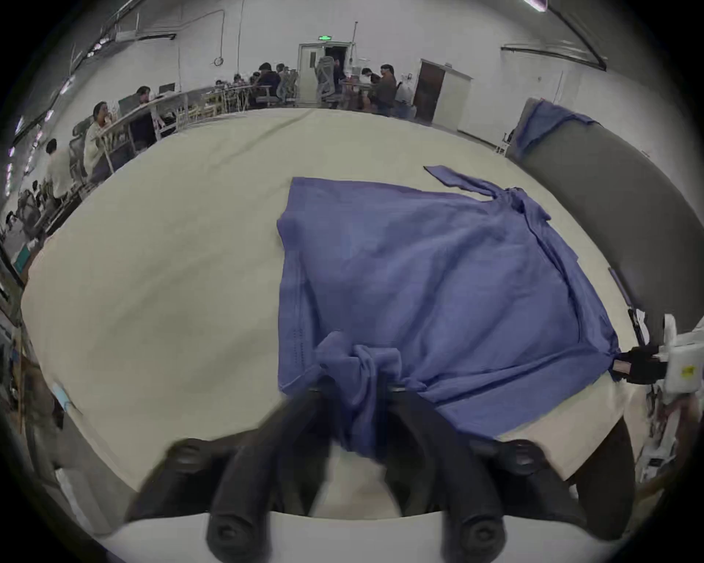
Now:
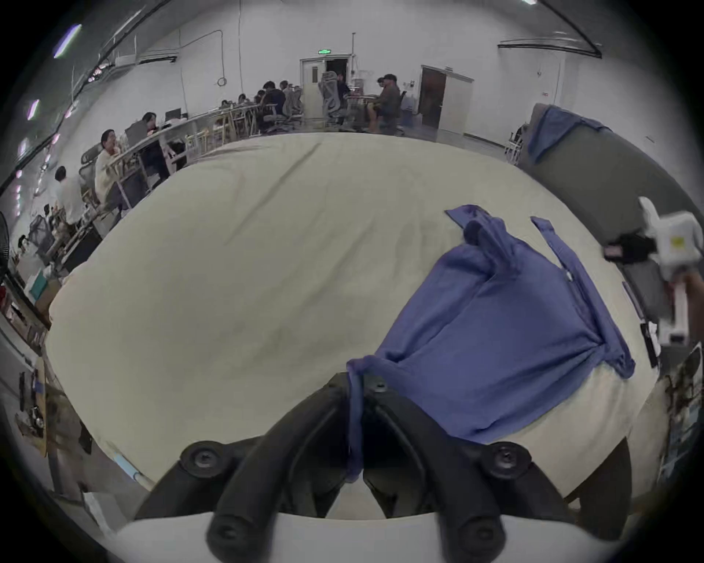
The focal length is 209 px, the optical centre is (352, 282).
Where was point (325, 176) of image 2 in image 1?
[306, 135]
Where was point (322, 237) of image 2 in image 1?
[294, 174]
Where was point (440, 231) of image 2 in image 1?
[417, 180]
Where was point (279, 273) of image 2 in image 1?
[243, 199]
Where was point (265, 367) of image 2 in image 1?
[207, 276]
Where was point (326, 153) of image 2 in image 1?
[312, 121]
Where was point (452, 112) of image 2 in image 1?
[447, 108]
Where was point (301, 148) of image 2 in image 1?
[287, 117]
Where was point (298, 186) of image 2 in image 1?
[278, 141]
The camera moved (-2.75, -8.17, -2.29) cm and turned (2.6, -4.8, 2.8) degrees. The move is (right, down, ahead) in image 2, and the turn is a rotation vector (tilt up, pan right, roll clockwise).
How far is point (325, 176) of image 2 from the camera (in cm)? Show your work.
In image 1: (306, 135)
Lens distortion: too large to triangulate
Depth by eye ~ 51.0 cm
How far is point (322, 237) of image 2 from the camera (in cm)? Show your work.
In image 1: (294, 174)
Lens distortion: too large to triangulate
Depth by eye ~ 33.7 cm
